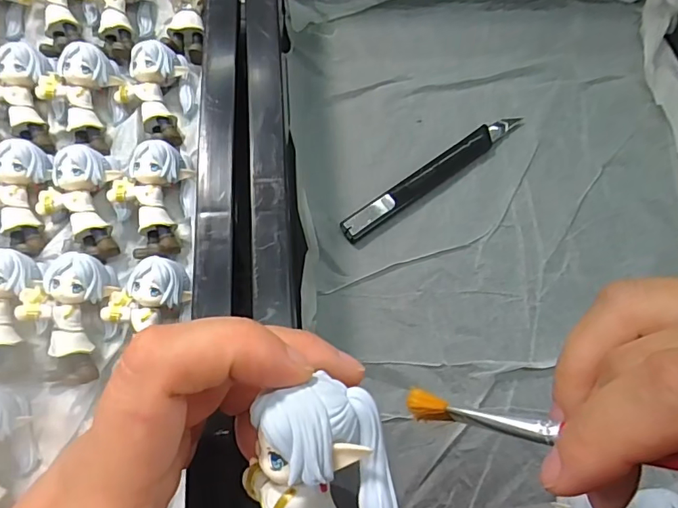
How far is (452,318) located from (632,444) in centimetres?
19.2

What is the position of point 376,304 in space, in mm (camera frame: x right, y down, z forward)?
(22, 30, 293)

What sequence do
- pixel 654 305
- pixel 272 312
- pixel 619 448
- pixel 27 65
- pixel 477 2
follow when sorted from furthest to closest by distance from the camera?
pixel 477 2 > pixel 27 65 > pixel 272 312 > pixel 654 305 > pixel 619 448

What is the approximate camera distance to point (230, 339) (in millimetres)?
109

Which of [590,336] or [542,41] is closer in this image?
[590,336]

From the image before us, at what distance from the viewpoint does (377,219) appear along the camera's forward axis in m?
0.302

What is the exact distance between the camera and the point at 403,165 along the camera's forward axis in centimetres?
32.7

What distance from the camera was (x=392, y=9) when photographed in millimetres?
363

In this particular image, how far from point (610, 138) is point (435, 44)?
135 mm

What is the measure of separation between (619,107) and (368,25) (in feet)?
0.600

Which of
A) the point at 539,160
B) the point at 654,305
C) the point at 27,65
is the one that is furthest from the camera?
the point at 539,160

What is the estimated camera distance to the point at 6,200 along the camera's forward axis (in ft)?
0.831

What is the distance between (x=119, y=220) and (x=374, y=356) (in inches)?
6.36

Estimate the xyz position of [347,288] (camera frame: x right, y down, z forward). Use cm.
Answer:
(0.5, 2.1, 29.6)

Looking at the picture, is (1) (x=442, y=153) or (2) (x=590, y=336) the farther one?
(1) (x=442, y=153)

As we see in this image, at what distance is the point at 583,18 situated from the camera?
36.7cm

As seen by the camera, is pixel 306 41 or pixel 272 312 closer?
pixel 272 312

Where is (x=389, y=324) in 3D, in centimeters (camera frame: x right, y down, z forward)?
(2.9, 4.1, 28.8)

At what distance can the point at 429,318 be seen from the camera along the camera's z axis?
0.290 m

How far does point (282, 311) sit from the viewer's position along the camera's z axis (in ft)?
0.651

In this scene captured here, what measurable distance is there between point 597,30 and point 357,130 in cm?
19.2

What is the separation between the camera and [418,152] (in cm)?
33.1

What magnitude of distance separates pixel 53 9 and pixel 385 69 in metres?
0.208
